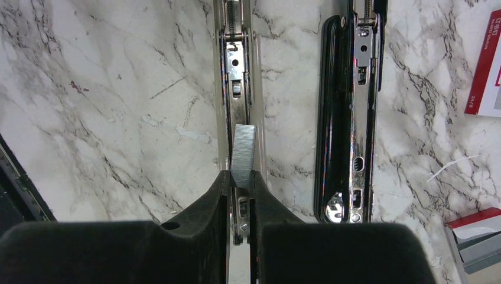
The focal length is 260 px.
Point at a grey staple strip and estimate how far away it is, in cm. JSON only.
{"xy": [244, 139], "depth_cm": 13.9}
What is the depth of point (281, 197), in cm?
20.2
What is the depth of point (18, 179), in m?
0.21
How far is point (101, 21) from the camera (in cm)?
17.8
